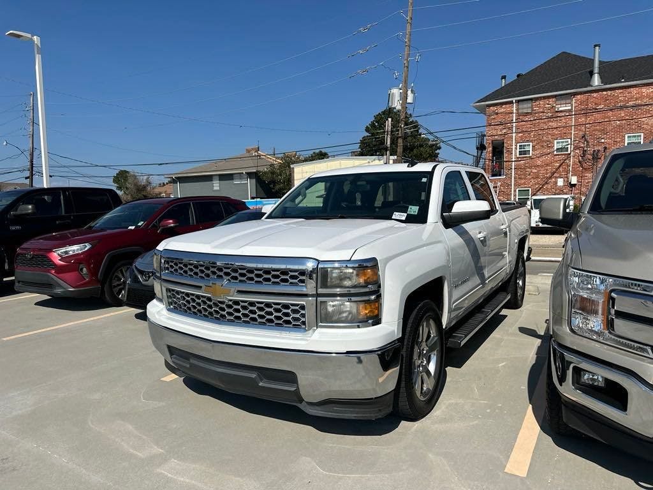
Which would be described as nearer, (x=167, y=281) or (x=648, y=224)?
(x=648, y=224)

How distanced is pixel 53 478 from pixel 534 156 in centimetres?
3125

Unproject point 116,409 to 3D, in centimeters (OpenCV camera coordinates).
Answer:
(-164, 129, 350)

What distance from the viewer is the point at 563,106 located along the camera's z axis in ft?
91.7

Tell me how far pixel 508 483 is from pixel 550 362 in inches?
28.4

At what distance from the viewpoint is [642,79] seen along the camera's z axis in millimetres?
25672

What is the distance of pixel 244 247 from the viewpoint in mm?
2828

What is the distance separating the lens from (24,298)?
8.12 meters

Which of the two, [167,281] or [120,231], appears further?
[120,231]

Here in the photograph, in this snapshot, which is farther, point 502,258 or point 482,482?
point 502,258

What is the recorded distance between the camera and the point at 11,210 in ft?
28.5

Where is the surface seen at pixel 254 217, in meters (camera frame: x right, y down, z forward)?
(-1.24, -0.48, 7.73)

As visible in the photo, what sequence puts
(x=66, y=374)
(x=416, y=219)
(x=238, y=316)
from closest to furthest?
(x=238, y=316)
(x=416, y=219)
(x=66, y=374)

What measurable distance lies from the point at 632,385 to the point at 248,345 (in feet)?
6.61

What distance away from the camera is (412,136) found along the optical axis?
42.5 meters

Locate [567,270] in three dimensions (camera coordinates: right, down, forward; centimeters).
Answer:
(138, 14, 257)

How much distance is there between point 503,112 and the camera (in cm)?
2989

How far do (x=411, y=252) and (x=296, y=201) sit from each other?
179 centimetres

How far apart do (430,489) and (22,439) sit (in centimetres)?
277

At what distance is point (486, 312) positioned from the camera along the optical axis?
449cm

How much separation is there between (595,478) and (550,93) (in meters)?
30.3

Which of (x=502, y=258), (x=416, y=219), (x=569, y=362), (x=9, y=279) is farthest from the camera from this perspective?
(x=9, y=279)

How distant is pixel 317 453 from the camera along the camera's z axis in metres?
2.84
